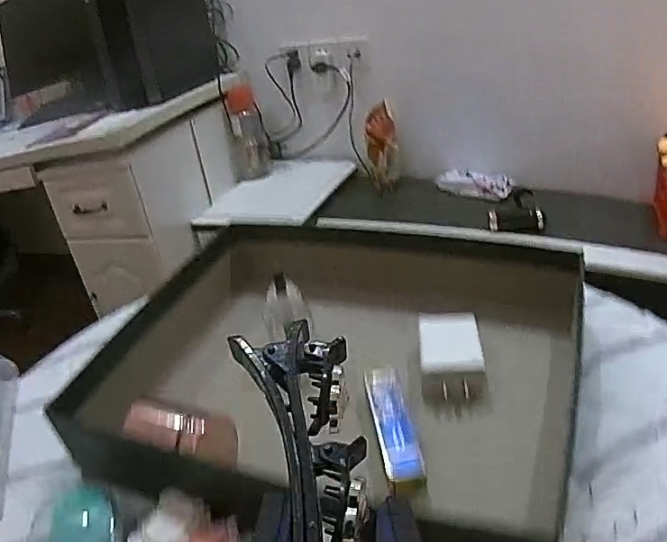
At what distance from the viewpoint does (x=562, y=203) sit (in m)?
1.28

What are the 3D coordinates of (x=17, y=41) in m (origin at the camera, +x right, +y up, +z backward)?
(-1.017, 0.808, -1.517)

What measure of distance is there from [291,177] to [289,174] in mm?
22

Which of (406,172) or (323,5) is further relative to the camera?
(406,172)

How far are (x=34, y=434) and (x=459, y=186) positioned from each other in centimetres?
120.3

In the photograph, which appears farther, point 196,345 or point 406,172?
point 406,172

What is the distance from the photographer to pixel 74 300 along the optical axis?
1.99 metres

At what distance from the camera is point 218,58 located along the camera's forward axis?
1.45 metres

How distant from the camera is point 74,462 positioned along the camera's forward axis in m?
0.31

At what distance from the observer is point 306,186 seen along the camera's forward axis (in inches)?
56.22

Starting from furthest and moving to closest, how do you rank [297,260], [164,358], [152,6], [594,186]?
[594,186] > [152,6] > [297,260] > [164,358]

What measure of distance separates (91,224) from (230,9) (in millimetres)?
707

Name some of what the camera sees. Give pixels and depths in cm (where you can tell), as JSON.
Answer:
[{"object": "small glass bottle", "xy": [284, 298]}, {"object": "blue tube", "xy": [397, 429], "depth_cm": 28.7}, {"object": "pink bar", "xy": [180, 429], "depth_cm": 27.1}, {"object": "white charger", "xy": [452, 356], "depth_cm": 32.5}, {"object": "dark open box", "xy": [559, 406]}]

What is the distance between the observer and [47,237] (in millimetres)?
2212

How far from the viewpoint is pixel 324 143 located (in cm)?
154.6

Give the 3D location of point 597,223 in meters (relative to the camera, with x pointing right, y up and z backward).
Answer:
(0.598, 0.128, -1.175)

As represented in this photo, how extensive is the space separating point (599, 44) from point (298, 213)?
2.741 feet

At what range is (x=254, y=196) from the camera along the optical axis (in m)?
1.42
